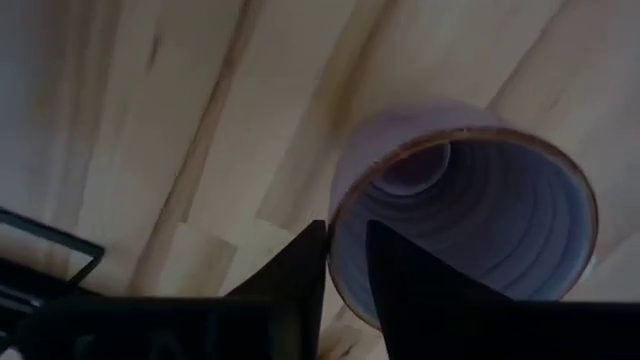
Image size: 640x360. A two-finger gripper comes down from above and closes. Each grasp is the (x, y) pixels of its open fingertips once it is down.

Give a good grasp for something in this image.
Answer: [[68, 259], [100, 282]]

